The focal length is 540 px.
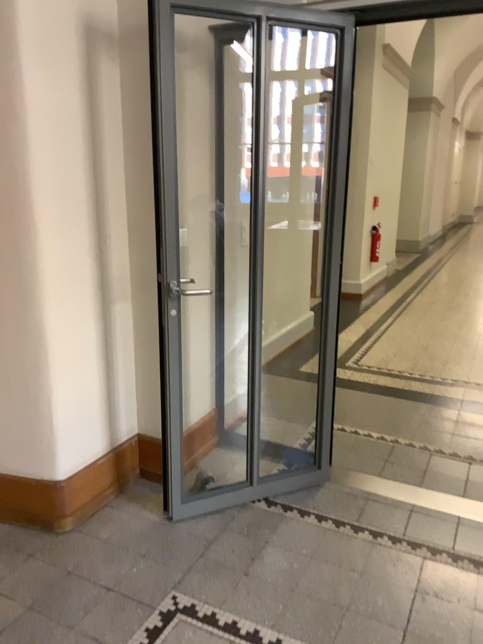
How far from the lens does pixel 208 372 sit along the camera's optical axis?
2932 mm

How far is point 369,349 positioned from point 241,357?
1.99 metres

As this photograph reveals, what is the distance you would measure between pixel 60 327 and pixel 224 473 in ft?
3.49

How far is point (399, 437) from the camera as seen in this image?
10.2ft

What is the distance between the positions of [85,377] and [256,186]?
3.60 feet

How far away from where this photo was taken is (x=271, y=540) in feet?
7.28

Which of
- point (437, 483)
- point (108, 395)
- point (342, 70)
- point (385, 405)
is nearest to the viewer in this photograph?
point (342, 70)

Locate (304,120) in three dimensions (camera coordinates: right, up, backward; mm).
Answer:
(491, 1491, -4109)

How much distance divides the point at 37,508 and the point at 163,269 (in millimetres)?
1185

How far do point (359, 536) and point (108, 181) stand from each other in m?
1.84

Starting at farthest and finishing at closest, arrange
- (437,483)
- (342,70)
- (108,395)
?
(437,483)
(108,395)
(342,70)

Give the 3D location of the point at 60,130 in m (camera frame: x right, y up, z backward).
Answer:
(-0.68, 0.70, -2.03)

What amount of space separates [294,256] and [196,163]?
2.04 meters

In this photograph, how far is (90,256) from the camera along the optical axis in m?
2.27

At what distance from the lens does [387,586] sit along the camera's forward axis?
1.98m

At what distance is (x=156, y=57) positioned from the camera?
6.43ft

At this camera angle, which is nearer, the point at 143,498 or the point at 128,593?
the point at 128,593

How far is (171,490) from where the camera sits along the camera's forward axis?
233 cm

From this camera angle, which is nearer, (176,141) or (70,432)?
(176,141)

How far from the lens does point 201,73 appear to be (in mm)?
2568

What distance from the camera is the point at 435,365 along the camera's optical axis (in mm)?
4230

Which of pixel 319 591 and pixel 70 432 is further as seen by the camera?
pixel 70 432

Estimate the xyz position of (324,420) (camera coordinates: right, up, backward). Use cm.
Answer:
(41, -51, -259)
